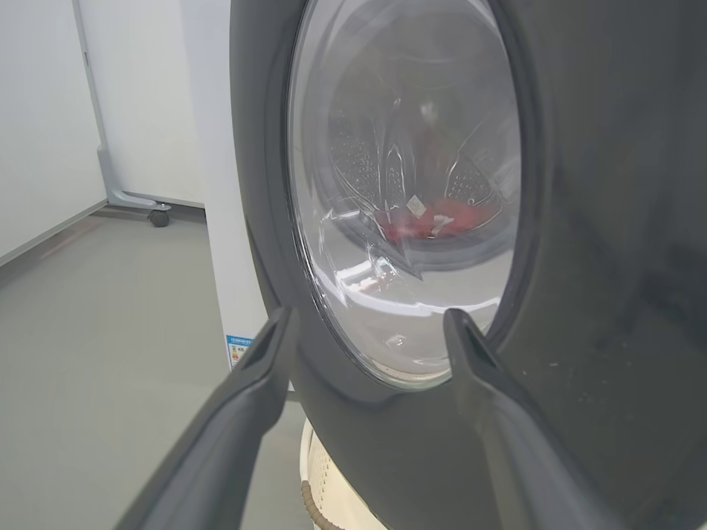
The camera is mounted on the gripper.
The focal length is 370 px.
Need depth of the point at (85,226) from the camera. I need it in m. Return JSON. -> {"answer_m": 1.068}
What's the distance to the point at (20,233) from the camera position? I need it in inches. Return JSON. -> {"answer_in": 35.1}
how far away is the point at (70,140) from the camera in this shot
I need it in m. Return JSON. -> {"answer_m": 0.959}
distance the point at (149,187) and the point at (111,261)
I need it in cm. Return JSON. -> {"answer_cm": 26.8}
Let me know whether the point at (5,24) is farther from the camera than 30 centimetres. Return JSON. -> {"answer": true}
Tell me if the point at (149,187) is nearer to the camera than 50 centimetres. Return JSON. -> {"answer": false}
